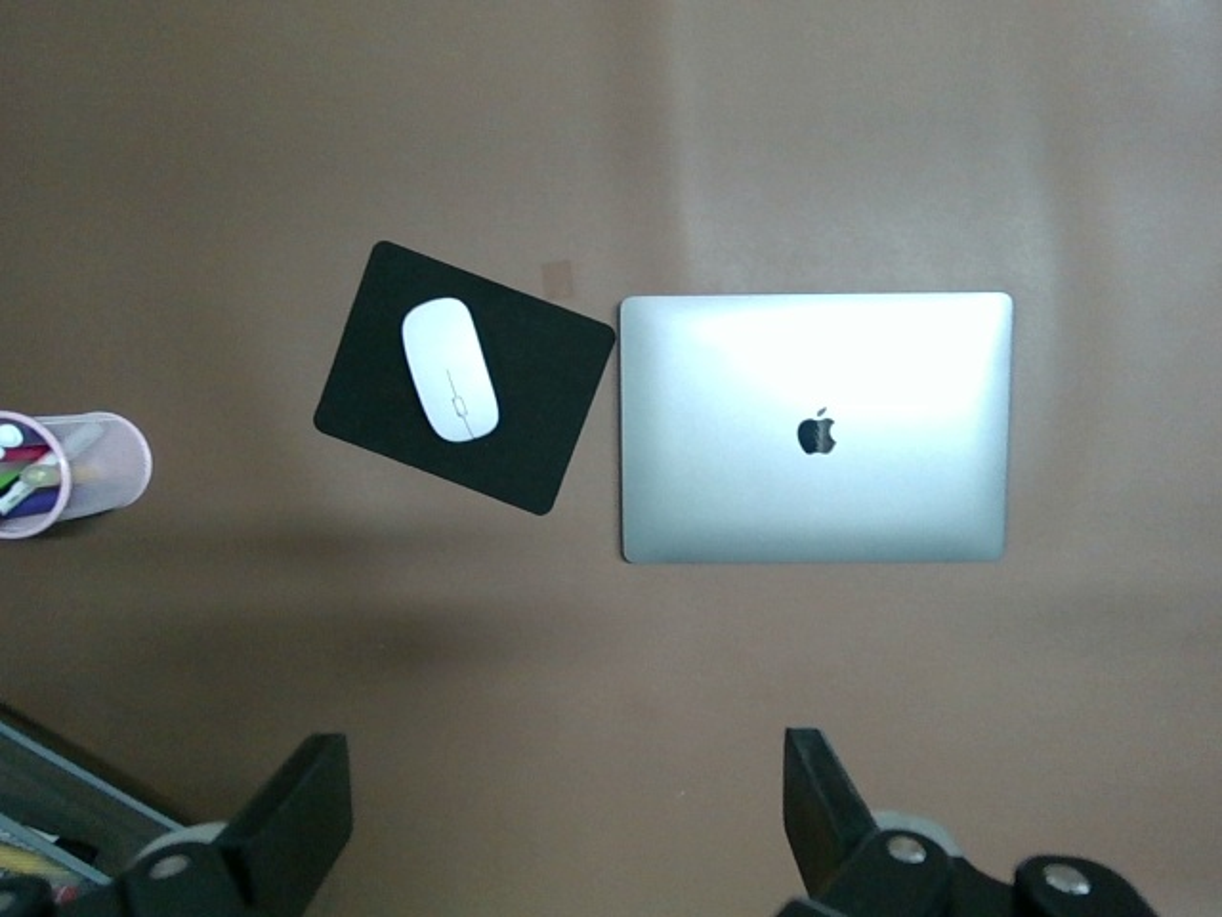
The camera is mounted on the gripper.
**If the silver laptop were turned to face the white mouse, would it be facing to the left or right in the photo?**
Left.

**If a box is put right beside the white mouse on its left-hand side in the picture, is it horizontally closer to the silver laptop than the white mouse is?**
No.

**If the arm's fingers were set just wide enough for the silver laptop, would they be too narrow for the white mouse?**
No.

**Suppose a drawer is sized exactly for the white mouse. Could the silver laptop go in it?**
No.

